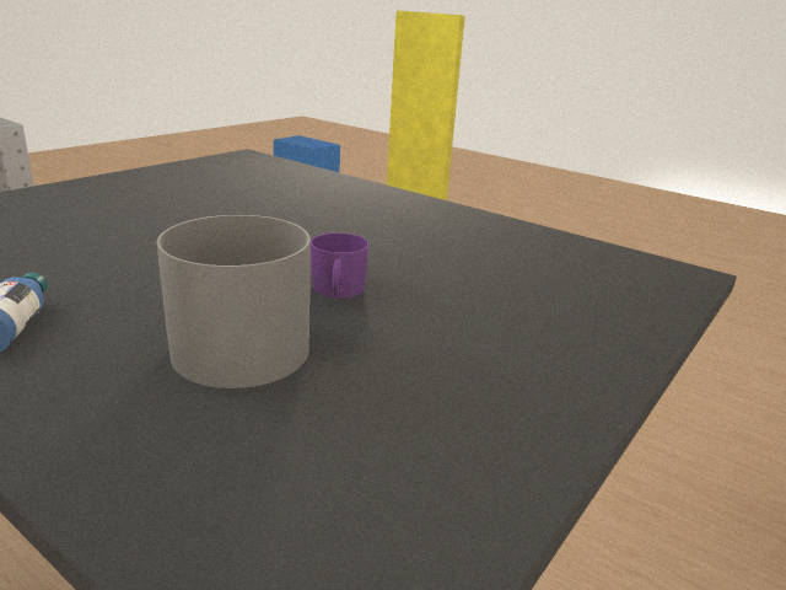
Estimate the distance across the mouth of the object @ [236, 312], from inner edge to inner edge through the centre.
15.1 centimetres
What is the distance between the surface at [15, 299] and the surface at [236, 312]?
28.4 centimetres
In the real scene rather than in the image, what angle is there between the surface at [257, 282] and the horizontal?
90 deg
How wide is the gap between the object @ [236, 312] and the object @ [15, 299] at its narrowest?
16.3 centimetres
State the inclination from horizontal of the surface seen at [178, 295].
90 deg
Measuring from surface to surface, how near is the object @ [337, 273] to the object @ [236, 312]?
7.1 centimetres
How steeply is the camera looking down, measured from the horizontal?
25 deg
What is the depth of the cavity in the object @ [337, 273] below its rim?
6.6 centimetres
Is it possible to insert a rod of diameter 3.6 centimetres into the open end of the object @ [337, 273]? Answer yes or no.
yes
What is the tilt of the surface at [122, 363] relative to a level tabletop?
0 deg
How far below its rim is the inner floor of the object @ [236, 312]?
12.8 centimetres
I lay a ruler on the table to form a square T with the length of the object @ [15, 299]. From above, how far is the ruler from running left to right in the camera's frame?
7 deg
